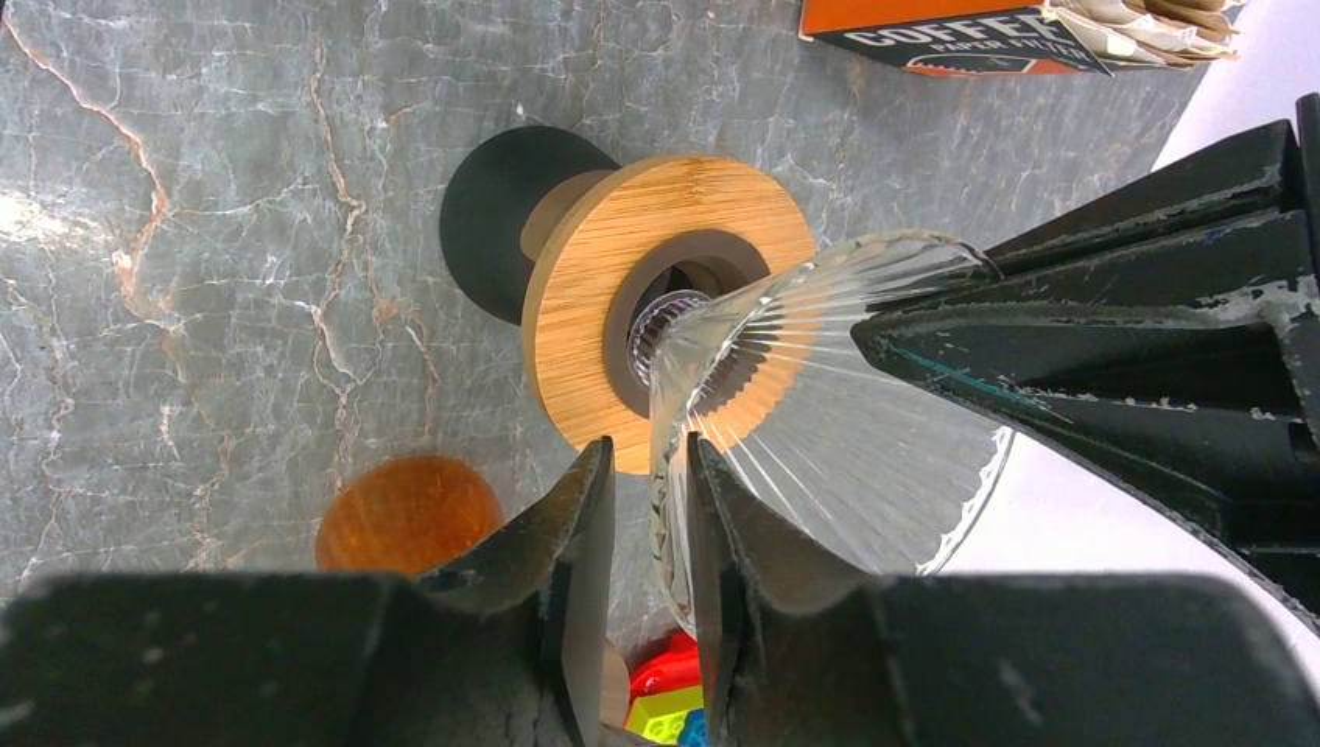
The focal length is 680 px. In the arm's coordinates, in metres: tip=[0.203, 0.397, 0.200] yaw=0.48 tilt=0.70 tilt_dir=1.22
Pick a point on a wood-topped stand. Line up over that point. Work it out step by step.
Wood-topped stand: pixel (579, 237)
Spot straight below the gripper: (560, 374)
Offset right in the picture ~ 0.007 m
Offset up in the picture ~ 0.037 m
Picture right, in the arm's axes = (cos(yaw), sin(yaw)) = (cos(0.48), sin(0.48)) = (0.887, 0.462)
Picture up, in the arm's axes = (-sin(yaw), cos(yaw)) = (-0.462, 0.887)
Move = offset right * picture right + offset up * picture up = 0.007 * (0.887, 0.462) + 0.037 * (-0.462, 0.887) = (-0.011, 0.036) m
New position = tip + move = (0.203, 0.397) + (-0.011, 0.036) = (0.192, 0.433) m
Length of the move = sqrt((-0.011)**2 + 0.036**2) = 0.038 m
Lined up to begin with (within 0.02 m)? 0.038 >= 0.02, so no
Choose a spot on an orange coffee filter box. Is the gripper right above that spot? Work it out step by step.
Orange coffee filter box: pixel (937, 38)
Spot straight below the gripper: (560, 374)
Offset right in the picture ~ 0.231 m
Offset up in the picture ~ 0.088 m
Picture right, in the arm's axes = (cos(yaw), sin(yaw)) = (cos(0.48), sin(0.48)) = (0.887, 0.462)
Picture up, in the arm's axes = (-sin(yaw), cos(yaw)) = (-0.462, 0.887)
Move = offset right * picture right + offset up * picture up = 0.231 * (0.887, 0.462) + 0.088 * (-0.462, 0.887) = (0.164, 0.185) m
New position = tip + move = (0.203, 0.397) + (0.164, 0.185) = (0.367, 0.582) m
Length of the move = sqrt(0.164**2 + 0.185**2) = 0.247 m
Lined up (within 0.02 m)? 0.247 >= 0.02, so no
